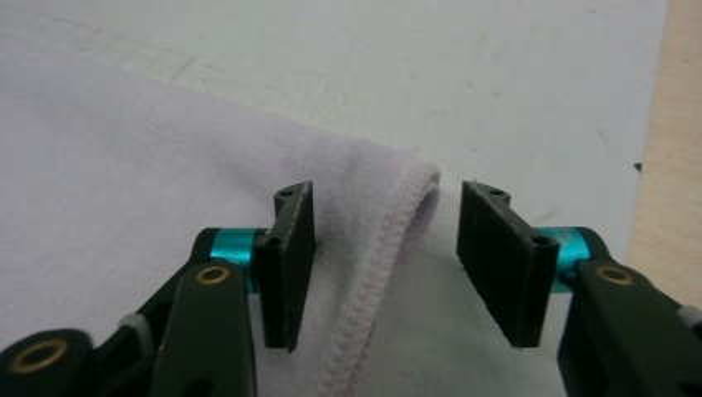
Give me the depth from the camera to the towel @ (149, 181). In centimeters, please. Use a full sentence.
Seen from the camera, the towel @ (149, 181) lies at a depth of 13.0 cm.

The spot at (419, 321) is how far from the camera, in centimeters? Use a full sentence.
The spot at (419, 321) has a depth from the camera of 10.1 cm.

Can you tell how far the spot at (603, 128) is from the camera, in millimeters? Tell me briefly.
The spot at (603, 128) is at a depth of 130 mm.

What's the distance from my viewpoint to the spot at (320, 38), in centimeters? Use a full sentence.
From where the picture was taken, the spot at (320, 38) is about 17.9 cm away.

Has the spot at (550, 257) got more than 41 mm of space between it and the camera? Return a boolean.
true

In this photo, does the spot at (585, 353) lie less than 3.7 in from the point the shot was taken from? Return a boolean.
true

